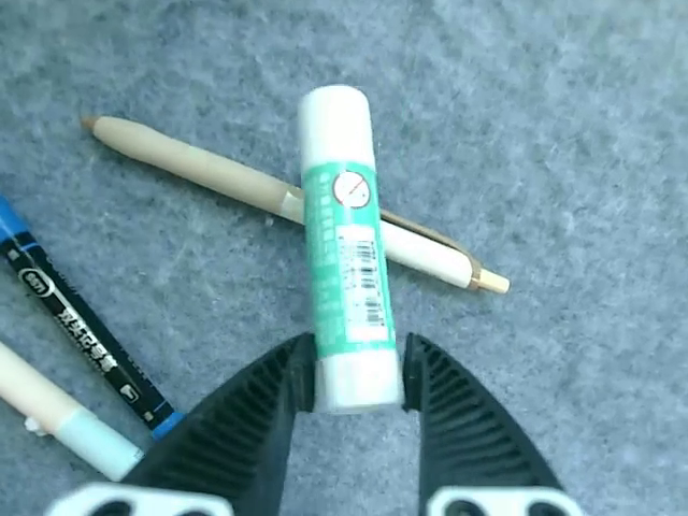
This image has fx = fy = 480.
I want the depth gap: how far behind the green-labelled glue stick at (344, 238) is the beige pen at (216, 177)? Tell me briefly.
That's about 0.033 m.

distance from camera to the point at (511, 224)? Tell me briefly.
Its depth is about 0.162 m.

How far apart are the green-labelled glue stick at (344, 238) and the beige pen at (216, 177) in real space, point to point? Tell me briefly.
Approximately 0.056 m.

